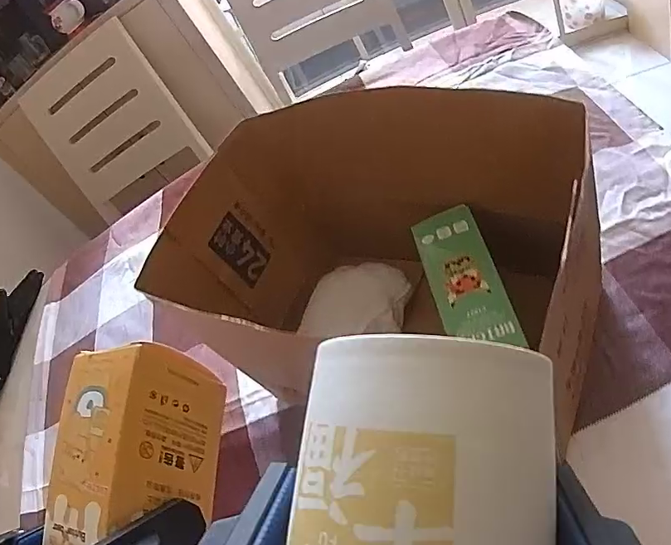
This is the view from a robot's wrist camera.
For the spot at (385, 346) versus the spot at (167, 518), the deeper object is the spot at (167, 518).
The camera's distance to the spot at (81, 229) comes out to one hundred forty-seven centimetres.
From where the picture was taken, the spot at (533, 344) is about thirty-two centimetres away.
Of the spot at (478, 146) and the spot at (74, 388), the more distant from the viewpoint is the spot at (478, 146).
Straight-line distance, the spot at (385, 346) to the spot at (81, 229): one hundred sixty-one centimetres.
The spot at (215, 327) has a depth from the camera of twenty-six centimetres.
